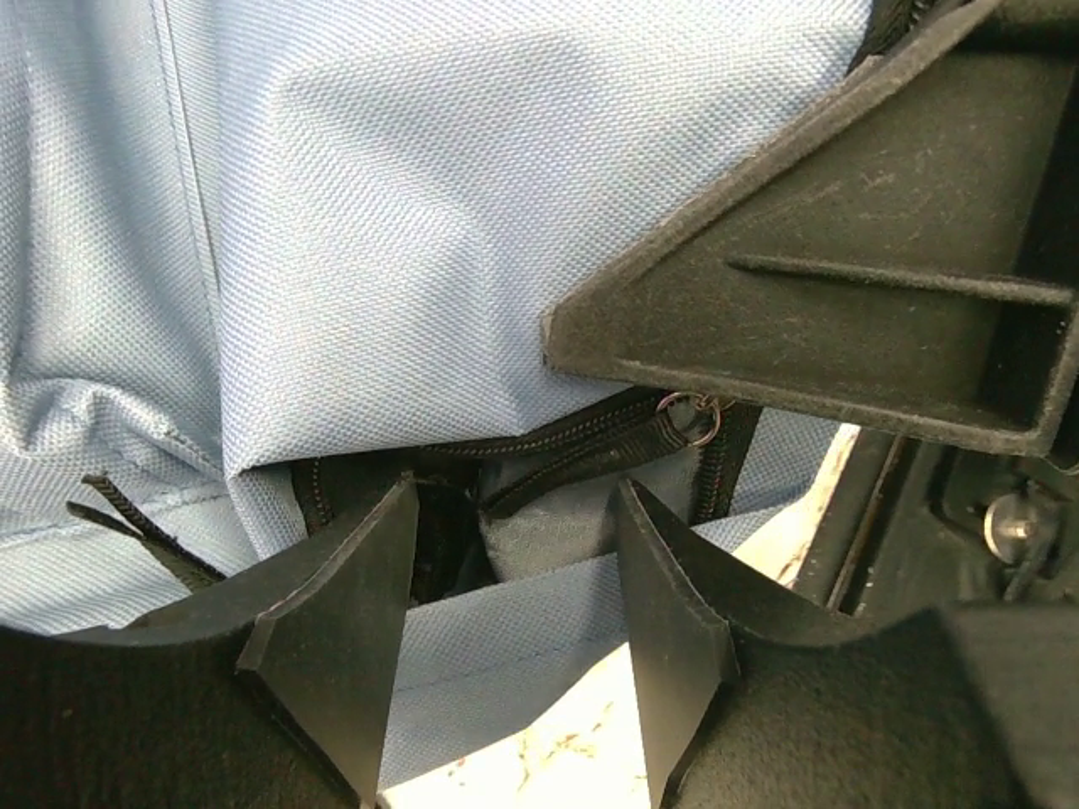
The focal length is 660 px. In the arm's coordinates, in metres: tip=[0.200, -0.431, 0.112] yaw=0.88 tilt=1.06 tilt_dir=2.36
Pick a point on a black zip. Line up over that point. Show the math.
Black zip: at (557, 442)
Where the gripper would land: (515, 496)
Offset right in the image ~ 0.006 m
Offset up in the image ~ 0.010 m
Image right, in the arm's axes = (cos(yaw), sin(yaw)) = (cos(0.88), sin(0.88)) = (0.637, 0.771)
Image up, in the arm's axes = (-sin(yaw), cos(yaw)) = (-0.771, 0.637)
Move = offset right * image right + offset up * image up = 0.006 * (0.637, 0.771) + 0.010 * (-0.771, 0.637) = (-0.004, 0.011) m
Goal = tip + move = (0.200, -0.431) + (-0.004, 0.011) = (0.196, -0.420) m
Distance to move = sqrt((-0.004)**2 + 0.011**2) = 0.012 m
Lined up already (within 0.02 m)? 0.012 < 0.02, so yes
